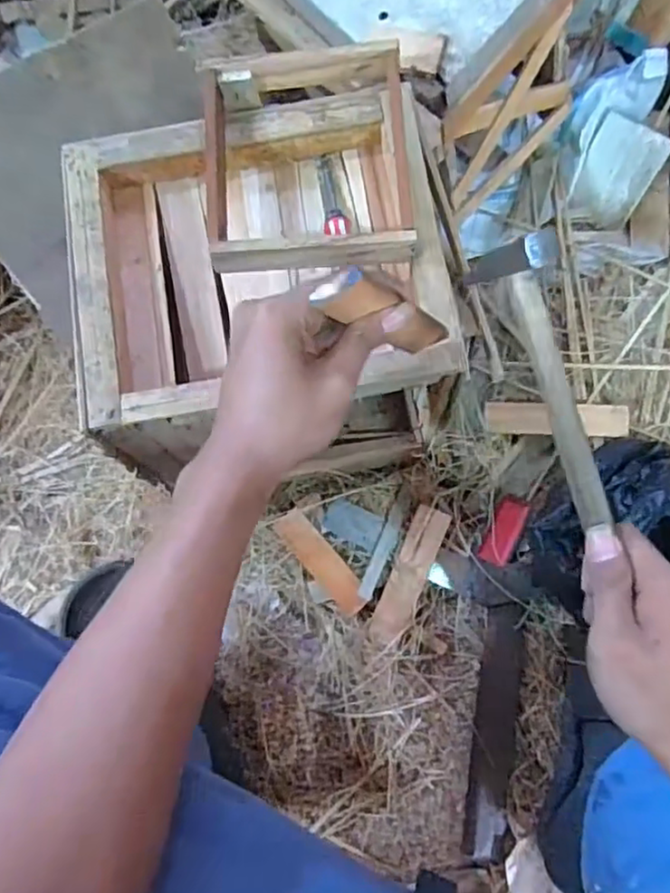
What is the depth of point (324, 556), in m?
0.67
